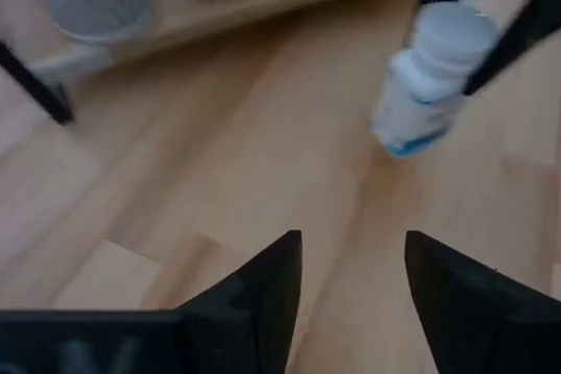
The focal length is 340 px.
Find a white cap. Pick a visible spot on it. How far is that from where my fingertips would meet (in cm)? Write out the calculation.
Where the fingertips would meet: at (358, 248), depth ~ 11.0 cm
White cap: at (455, 36), depth ~ 15.9 cm
Ahead = object depth - fingertip depth = 15.9 - 11.0 = 4.9 cm
Right of the fingertips ~ 5.1 cm
Down from the fingertips ~ -9.2 cm
Total distance = sqrt(ahead**2 + right**2 + down**2) = sqrt(4.9**2 + 5.1**2 + (-9.2)**2) = 11.6 cm
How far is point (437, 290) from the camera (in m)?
0.08
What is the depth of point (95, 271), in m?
0.19
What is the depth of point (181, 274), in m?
0.20
